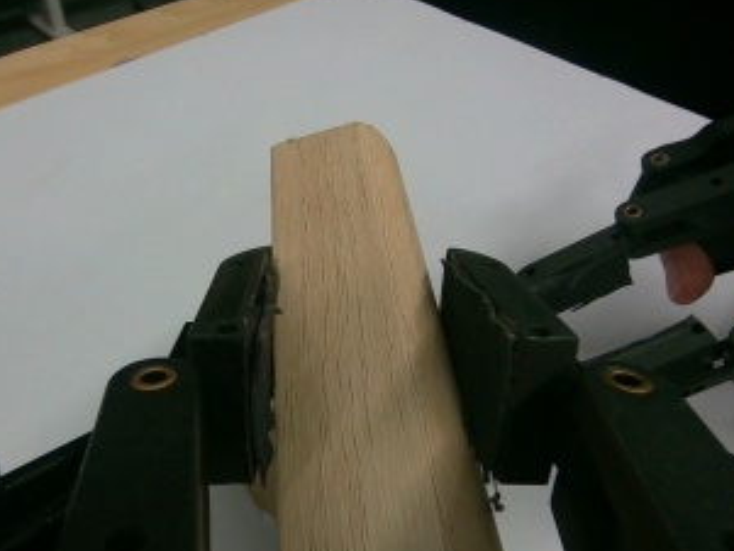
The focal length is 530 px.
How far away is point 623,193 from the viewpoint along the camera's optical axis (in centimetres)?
34.6

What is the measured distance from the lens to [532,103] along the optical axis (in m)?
0.406

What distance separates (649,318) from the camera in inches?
10.91

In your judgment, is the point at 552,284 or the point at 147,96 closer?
the point at 552,284

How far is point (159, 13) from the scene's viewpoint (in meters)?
0.451

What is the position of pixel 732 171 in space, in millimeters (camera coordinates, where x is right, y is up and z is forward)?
(110, 32, 173)

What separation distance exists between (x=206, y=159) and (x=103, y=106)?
85mm

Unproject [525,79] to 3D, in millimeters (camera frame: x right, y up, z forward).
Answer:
(123, 154, 430)

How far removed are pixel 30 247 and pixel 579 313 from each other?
26.6 cm

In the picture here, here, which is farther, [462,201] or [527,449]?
[462,201]

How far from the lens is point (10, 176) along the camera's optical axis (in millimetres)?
261

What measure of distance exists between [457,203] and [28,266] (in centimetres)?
22.6

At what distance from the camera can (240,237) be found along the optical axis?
0.262 meters

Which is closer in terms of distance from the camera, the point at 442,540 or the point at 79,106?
the point at 442,540

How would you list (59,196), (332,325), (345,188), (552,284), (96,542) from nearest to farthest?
1. (96,542)
2. (332,325)
3. (345,188)
4. (552,284)
5. (59,196)

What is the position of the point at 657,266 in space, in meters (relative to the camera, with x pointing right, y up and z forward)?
(0.156, 0.005, 0.305)

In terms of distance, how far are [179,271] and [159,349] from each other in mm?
43

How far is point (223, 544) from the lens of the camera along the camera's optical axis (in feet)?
0.559

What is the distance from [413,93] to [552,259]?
242 millimetres

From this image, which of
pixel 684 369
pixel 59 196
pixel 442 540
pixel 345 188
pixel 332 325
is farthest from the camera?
pixel 59 196

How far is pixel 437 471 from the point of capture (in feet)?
0.235

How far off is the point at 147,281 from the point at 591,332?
0.688ft

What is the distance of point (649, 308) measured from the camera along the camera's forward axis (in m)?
0.281
